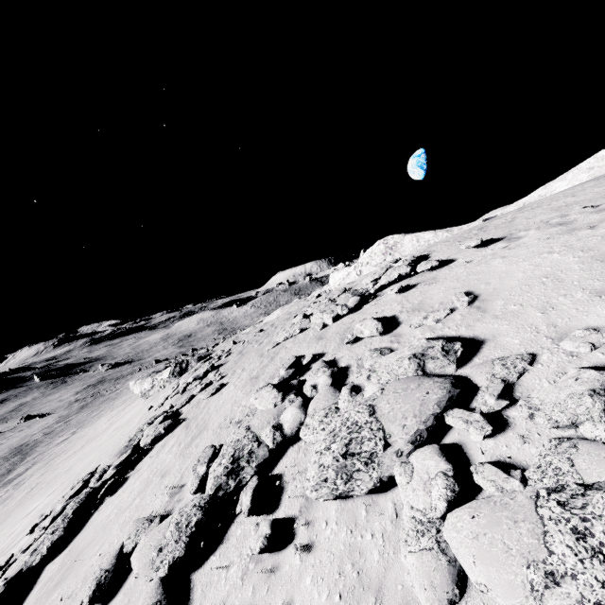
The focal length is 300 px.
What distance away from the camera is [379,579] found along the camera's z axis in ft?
12.2

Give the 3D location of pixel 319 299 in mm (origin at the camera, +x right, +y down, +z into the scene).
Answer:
(1256, -251, 22969)

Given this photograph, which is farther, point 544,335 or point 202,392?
point 202,392

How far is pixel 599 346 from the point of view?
4406mm

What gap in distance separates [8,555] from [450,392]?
18.4m

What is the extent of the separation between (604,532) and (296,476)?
14.8 ft

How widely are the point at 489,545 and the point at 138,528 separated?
739 cm

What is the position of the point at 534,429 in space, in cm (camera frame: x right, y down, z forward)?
(309, 169, 402)

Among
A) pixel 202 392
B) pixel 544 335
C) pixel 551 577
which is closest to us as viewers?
pixel 551 577

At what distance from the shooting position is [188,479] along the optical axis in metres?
8.18

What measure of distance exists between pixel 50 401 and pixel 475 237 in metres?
94.7

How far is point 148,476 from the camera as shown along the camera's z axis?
9781 mm

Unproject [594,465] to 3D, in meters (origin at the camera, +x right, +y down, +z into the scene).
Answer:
(3.12, 1.74, 3.24)

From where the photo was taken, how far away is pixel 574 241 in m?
6.89

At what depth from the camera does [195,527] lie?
5977mm

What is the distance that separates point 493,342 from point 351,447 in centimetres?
332

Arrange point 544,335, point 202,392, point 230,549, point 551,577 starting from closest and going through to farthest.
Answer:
point 551,577 < point 544,335 < point 230,549 < point 202,392

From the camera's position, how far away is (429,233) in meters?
18.8

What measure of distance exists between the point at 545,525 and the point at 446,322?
453 centimetres

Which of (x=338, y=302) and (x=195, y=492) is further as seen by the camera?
(x=338, y=302)

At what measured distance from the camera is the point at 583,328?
483cm

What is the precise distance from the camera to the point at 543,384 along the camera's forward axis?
4441 millimetres

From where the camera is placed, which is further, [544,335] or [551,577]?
[544,335]
